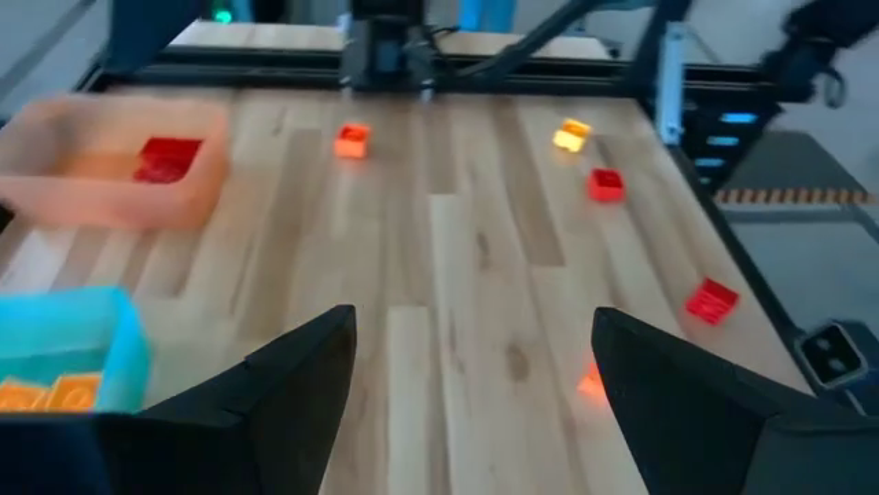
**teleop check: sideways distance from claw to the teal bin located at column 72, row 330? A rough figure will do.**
30 cm to the left

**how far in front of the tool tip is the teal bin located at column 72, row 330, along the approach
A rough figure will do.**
about 20 cm

